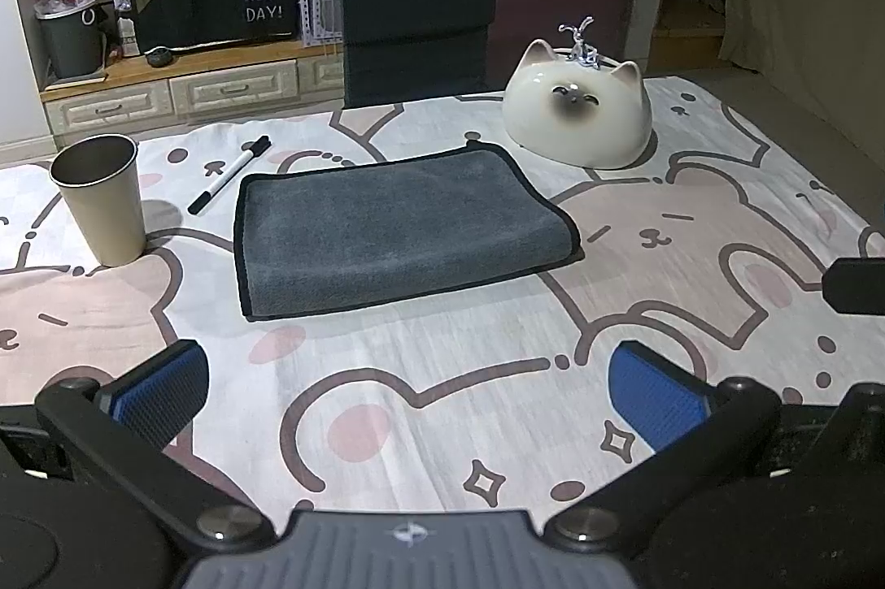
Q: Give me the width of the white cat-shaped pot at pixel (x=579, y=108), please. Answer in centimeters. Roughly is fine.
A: 17
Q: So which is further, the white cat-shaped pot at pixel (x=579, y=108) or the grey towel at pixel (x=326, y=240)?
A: white cat-shaped pot
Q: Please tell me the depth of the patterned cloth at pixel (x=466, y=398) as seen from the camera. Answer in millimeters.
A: 423
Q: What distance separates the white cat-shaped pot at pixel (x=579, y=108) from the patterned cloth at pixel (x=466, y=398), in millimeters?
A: 350
